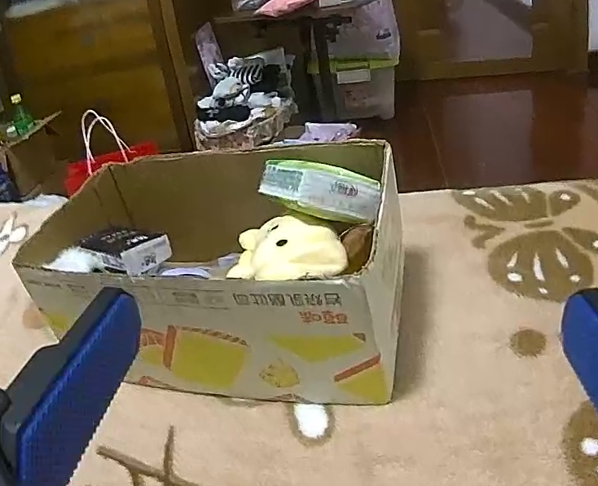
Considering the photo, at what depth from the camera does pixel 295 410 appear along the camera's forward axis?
313 mm

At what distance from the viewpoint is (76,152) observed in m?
1.563

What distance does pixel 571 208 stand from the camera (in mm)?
414

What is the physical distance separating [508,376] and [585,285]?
0.113 metres

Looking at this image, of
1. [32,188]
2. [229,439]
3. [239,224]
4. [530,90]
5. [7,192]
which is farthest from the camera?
[530,90]

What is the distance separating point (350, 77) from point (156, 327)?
1409mm

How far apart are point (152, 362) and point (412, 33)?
6.076 ft

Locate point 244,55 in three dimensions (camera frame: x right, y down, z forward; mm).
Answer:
(-190, -611, 1572)

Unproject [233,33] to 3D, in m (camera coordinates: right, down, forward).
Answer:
(-0.228, -0.679, 1.552)

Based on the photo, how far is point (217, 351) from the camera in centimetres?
29.8

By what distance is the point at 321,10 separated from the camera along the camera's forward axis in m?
1.136

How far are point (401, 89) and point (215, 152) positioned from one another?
5.660 feet

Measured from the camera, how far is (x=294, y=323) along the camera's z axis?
26.6 cm

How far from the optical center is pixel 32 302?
0.442 m

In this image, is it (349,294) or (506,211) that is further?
(506,211)

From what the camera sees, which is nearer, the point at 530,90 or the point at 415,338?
the point at 415,338

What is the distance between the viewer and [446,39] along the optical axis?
1.898 m

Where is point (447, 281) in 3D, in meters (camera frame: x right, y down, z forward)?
(0.113, 0.032, 0.378)

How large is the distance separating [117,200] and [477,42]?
189.1cm

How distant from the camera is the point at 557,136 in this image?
145.9cm

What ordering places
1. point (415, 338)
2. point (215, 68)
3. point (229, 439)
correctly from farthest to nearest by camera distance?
point (215, 68) > point (415, 338) > point (229, 439)

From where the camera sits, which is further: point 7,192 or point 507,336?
point 7,192
